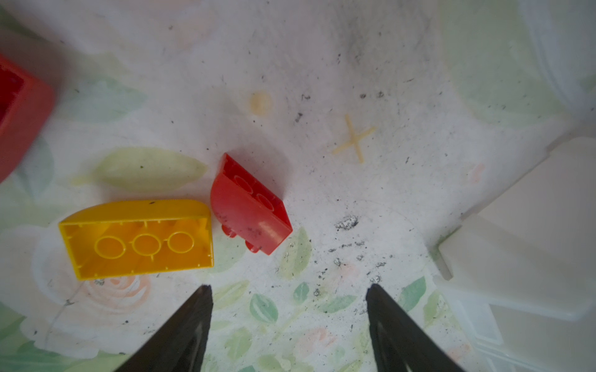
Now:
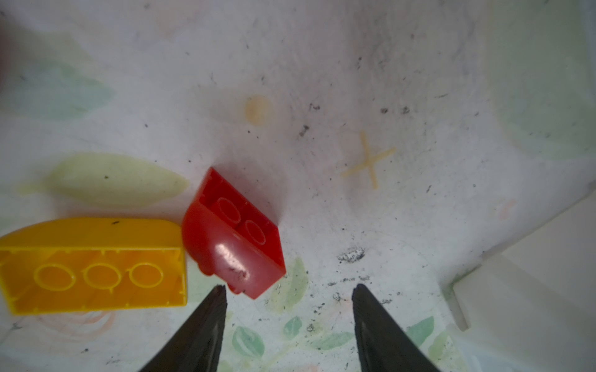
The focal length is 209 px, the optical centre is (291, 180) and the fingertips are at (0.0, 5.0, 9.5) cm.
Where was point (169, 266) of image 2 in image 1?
[198, 234]
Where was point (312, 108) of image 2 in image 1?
[303, 98]
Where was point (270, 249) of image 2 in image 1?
[279, 214]
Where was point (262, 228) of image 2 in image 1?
[270, 201]
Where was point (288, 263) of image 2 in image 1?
[293, 232]
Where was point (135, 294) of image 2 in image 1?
[173, 259]
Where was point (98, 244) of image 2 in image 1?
[144, 216]
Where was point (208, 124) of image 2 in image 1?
[221, 117]
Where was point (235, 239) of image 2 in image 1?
[252, 203]
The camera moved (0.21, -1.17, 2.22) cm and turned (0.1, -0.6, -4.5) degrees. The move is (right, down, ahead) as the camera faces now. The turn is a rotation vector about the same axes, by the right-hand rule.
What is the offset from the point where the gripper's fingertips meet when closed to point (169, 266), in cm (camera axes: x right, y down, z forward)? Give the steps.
In image 1: (198, 234)
Lens distortion: small
Corrected for the turn = (198, 234) rotated by (-0.1, 0.6, 4.5) degrees = (197, 227)
Parallax in y = 227 − 266 = -39 px
Pixels from centre = 227 − 180 = 47 px
Depth = (focal length × move down − pixels from centre × move ahead) ÷ parallax = (209 × (-1.17) − 47 × 2.22) ÷ (-39) = (-244.53 − 104.34) ÷ (-39) = -348.87 ÷ (-39) = 8.9 cm
Right of the camera ≈ -5.2 cm
Down from the camera ≈ 3.5 cm
Offset = (right, down, depth) − fingertips = (-5.2, 3.5, 8.9) − (0.0, 5.0, 9.5) = (-5.2, -1.5, -0.6) cm
Between the fingers? no
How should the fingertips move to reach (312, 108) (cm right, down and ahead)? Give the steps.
In image 1: (303, 98)
Lens distortion: small
Corrected for the turn = (303, 98) rotated by (-0.1, 0.6, 4.5) degrees = (312, 100)
Parallax in y = 100 − 108 = -8 px, too small to triangulate
Estimated depth ≈ 9.6 cm
Right of the camera ≈ 0.9 cm
Down from the camera ≈ -3.1 cm
Offset = (right, down, depth) − fingertips = (0.9, -3.1, 9.6) − (0.0, 5.0, 9.5) = (0.9, -8.1, 0.1) cm
Between the fingers? no
